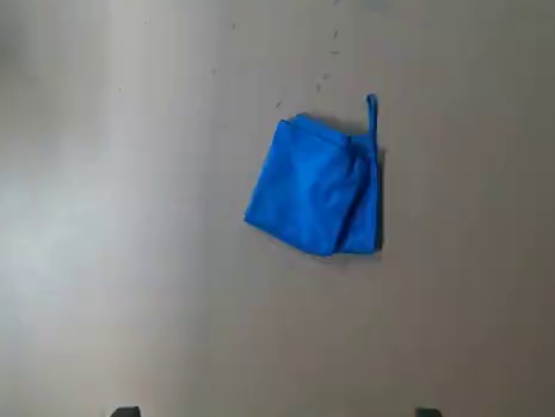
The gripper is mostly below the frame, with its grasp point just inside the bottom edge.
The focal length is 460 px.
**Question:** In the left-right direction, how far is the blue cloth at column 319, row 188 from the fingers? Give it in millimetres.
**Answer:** Approximately 21 mm right.

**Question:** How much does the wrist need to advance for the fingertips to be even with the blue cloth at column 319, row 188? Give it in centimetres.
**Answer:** About 40.3 cm along the axis.

